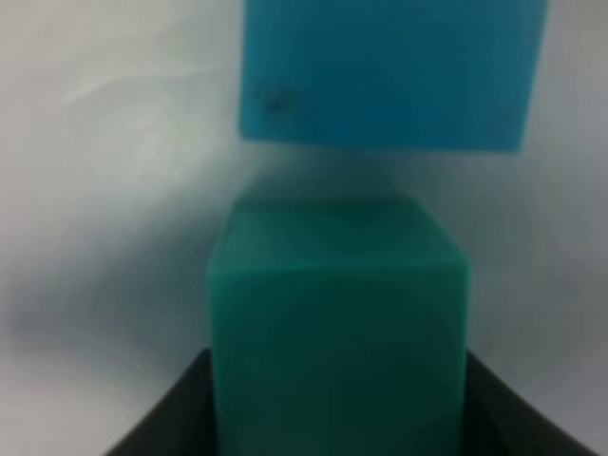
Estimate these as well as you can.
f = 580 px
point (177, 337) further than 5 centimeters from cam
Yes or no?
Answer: Yes.
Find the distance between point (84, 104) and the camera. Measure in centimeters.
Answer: 11.0 centimeters.
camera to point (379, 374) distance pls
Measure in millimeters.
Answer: 101 millimeters.
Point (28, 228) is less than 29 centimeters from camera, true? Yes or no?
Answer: Yes.
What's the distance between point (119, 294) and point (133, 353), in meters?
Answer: 0.014 meters.
